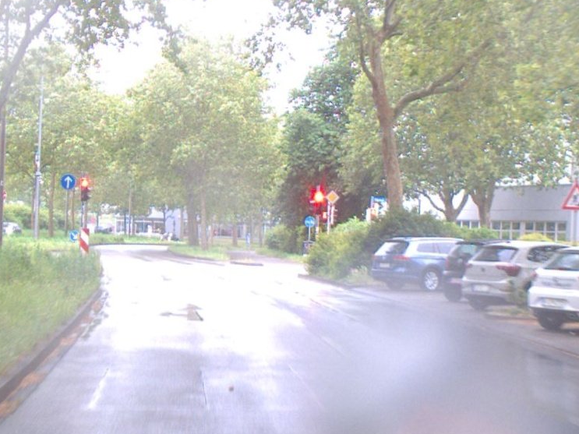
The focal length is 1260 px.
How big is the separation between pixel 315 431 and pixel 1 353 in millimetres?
3964

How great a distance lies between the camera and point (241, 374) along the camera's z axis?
504 inches

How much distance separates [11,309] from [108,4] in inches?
1126

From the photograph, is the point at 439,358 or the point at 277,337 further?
the point at 277,337

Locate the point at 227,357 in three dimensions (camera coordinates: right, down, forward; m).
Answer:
(-0.72, 1.52, 14.30)

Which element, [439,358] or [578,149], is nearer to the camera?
[439,358]

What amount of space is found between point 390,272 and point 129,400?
2508 centimetres

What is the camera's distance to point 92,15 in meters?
43.0

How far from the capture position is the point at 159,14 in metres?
36.8

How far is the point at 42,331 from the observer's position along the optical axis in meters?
14.3

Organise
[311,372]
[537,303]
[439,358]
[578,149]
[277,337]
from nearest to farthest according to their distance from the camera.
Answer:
[311,372]
[439,358]
[277,337]
[537,303]
[578,149]

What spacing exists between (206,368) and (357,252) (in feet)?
85.8

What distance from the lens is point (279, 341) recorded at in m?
16.6

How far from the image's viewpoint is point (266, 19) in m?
34.9

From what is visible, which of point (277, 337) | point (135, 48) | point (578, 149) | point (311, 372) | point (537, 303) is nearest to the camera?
point (311, 372)

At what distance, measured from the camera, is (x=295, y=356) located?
1479 centimetres

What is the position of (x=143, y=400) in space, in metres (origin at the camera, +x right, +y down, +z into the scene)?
(-1.24, 1.49, 10.66)

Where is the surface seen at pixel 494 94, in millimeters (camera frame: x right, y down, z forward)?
(7027, -4014, 43347)

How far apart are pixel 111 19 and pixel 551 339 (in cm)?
2727

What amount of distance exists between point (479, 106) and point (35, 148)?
43724 mm

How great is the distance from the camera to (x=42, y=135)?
79.7m

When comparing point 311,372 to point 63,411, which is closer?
point 63,411

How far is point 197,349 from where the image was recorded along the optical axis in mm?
15412
